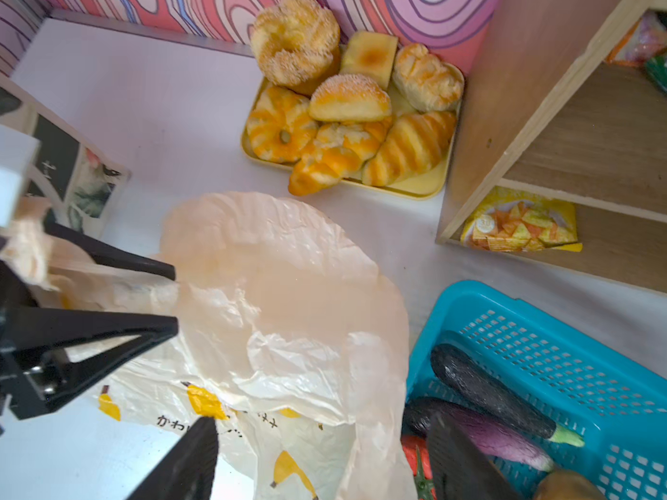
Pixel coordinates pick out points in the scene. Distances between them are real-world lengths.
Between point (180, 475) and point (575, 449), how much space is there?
45.0 cm

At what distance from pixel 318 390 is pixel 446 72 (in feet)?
1.437

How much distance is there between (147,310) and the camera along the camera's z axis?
221mm

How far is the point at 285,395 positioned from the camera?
8.40 inches

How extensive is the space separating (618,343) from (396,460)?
361mm

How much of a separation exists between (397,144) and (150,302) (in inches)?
13.40

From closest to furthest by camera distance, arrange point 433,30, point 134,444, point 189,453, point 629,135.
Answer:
point 189,453 < point 629,135 < point 134,444 < point 433,30

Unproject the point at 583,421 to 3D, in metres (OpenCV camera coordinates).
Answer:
(0.280, 0.180, 0.370)

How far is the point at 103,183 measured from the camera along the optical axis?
0.467 meters

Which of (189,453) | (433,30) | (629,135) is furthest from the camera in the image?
(433,30)

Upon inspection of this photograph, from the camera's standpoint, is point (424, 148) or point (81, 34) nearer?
point (424, 148)

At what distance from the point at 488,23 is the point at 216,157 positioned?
0.420 m

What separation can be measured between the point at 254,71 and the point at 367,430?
0.536 meters

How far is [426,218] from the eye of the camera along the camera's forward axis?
0.448 metres

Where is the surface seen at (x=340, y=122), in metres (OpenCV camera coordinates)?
(0.009, -0.169, 0.452)

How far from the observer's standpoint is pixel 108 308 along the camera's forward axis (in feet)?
0.702

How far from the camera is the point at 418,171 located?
0.440 m

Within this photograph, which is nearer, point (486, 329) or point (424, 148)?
point (486, 329)

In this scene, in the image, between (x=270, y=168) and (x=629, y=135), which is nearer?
(x=629, y=135)

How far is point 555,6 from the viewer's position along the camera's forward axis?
0.205m

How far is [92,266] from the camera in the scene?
19.6 cm

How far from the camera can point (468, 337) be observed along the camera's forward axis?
0.389 m

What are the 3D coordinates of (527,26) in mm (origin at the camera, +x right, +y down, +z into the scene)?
(151, -163, 255)
